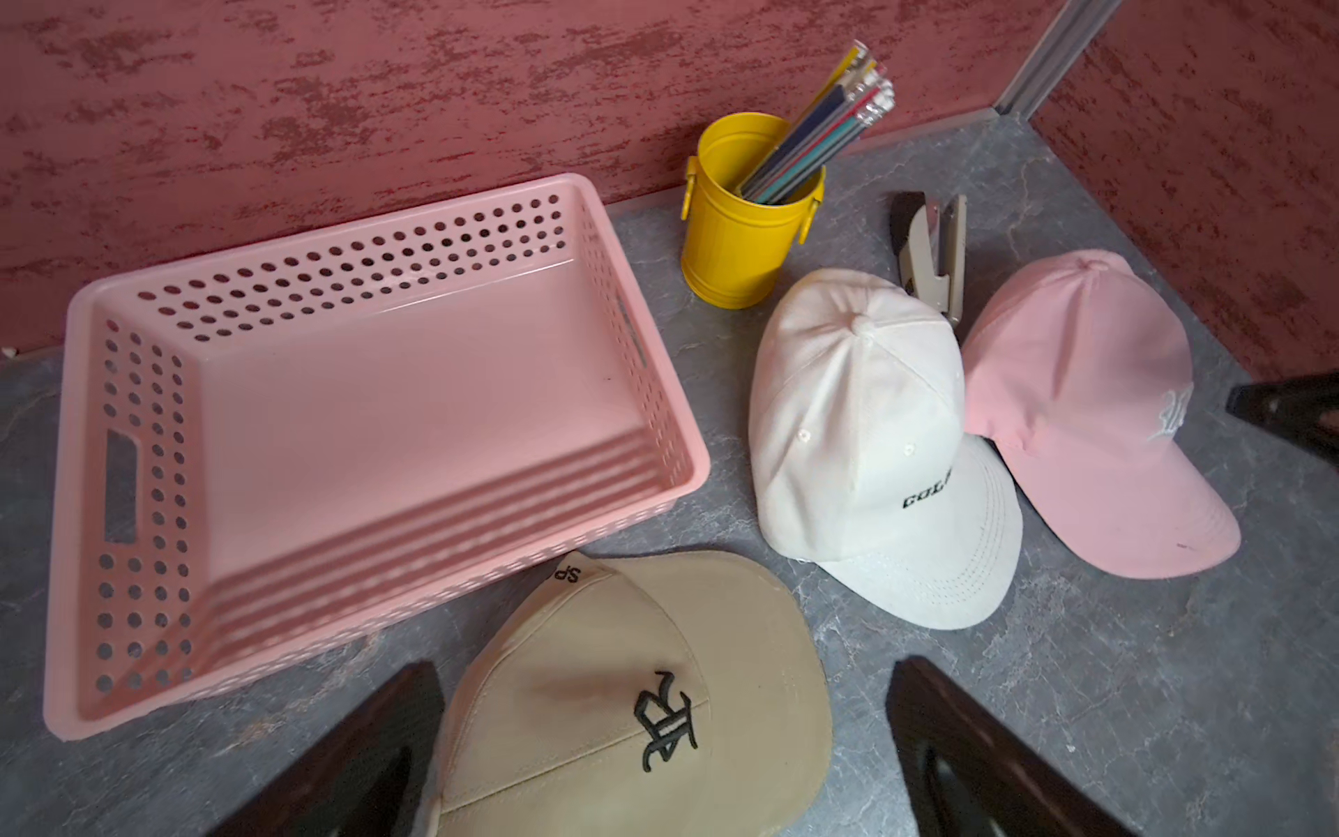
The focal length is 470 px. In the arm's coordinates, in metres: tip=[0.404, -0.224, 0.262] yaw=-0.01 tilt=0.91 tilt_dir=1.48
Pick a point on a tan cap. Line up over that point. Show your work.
Tan cap: at (616, 687)
Where the gripper would land: (632, 661)
Offset right in the picture ≈ -0.009 m
Offset up in the picture ≈ -0.011 m
Picture right, in the arm's axes = (cos(yaw), sin(yaw)) = (cos(-0.01), sin(-0.01)) = (1.000, -0.010)
Picture up, in the arm's axes = (-sin(yaw), cos(yaw)) = (0.010, 1.000)
Move = offset right × picture right + offset up × picture up = -0.009 × (1.000, -0.010) + (-0.011) × (0.010, 1.000) = (-0.009, -0.011) m
Target = tip + move = (0.404, -0.224) + (-0.009, -0.011) = (0.395, -0.235) m
Length of the move = √((-0.009)² + (-0.011)²) = 0.014 m
Lined up to begin with (within 0.02 m)? 0.014 < 0.02, so yes
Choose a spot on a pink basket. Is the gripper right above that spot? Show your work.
Pink basket: at (673, 450)
Where the gripper would land: (632, 661)
Offset right in the picture ≈ 0.026 m
Offset up in the picture ≈ 0.123 m
Picture right, in the arm's axes = (cos(yaw), sin(yaw)) = (cos(-0.01), sin(-0.01)) = (1.000, -0.010)
Picture up, in the arm's axes = (-sin(yaw), cos(yaw)) = (0.010, 1.000)
Move = offset right × picture right + offset up × picture up = 0.026 × (1.000, -0.010) + 0.123 × (0.010, 1.000) = (0.027, 0.123) m
Target = tip + move = (0.404, -0.224) + (0.027, 0.123) = (0.431, -0.101) m
Length of the move = √(0.027² + 0.123²) = 0.126 m
Lined up (within 0.02 m)? 0.126 ≥ 0.02, so no
